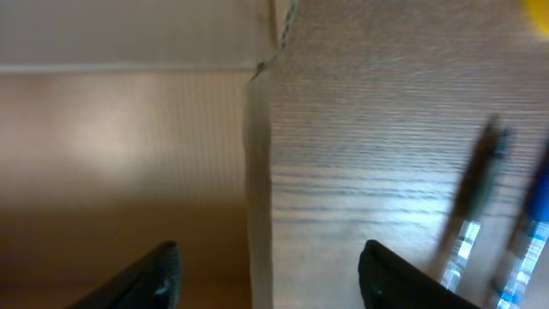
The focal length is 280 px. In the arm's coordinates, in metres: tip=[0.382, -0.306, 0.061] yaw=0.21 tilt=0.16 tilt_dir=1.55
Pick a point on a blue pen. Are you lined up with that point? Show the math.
Blue pen: at (513, 274)
Going straight down, the gripper lands at: (269, 178)
Error right in the image ≈ 0.164 m
Error up in the image ≈ -0.069 m
Image right, in the arm's axes = (cos(yaw), sin(yaw)) = (cos(0.21), sin(0.21)) = (0.978, 0.208)
Image up, in the arm's axes = (-sin(yaw), cos(yaw)) = (-0.208, 0.978)
Move = error right · image right + error up · image up = 0.164 · (0.978, 0.208) + (-0.069) · (-0.208, 0.978) = (0.175, -0.033) m
New position = tip + move = (0.382, -0.306) + (0.175, -0.033) = (0.557, -0.339) m
Distance to move = √(0.175² + (-0.033)²) = 0.178 m
Lined up (within 0.02 m)? 0.178 ≥ 0.02, so no
